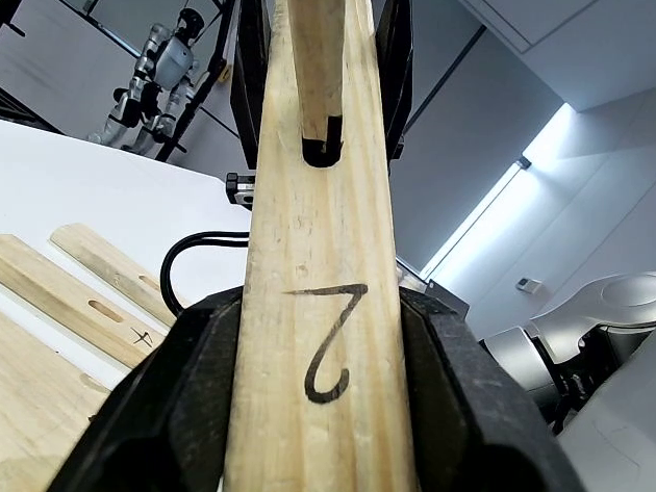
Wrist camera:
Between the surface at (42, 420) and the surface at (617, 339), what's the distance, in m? 0.384
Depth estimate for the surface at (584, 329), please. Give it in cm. 24.0
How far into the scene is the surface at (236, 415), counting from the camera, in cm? 6.7
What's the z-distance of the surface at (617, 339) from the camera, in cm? 22.0
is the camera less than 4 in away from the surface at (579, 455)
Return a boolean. False
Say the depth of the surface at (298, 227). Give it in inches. 3.5
